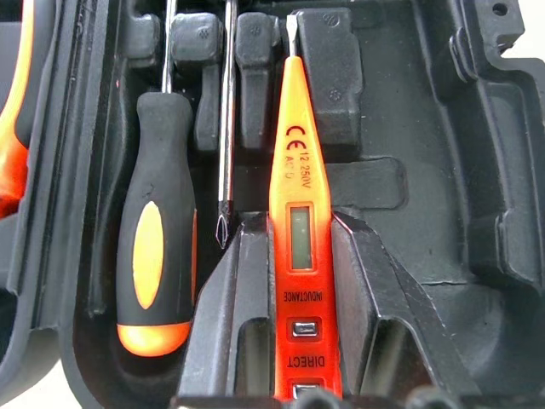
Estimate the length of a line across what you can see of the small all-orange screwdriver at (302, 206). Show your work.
Actual span ≈ 1.7 cm
Endpoints: (269, 208), (331, 206)
Span in pixels = √((331 - 269)² + (208 - 206)²) = 62 px
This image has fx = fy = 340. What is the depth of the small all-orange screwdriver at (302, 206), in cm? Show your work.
Distance = focal length × actual span / span in pixels = 340 × 1.7 / 62 = 9.3 cm
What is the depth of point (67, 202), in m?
0.101
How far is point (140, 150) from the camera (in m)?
0.108
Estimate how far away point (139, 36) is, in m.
0.119
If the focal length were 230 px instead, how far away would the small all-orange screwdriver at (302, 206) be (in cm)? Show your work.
Distance = focal length × actual span / span in pixels = 230 × 1.7 / 62 = 6.3 cm
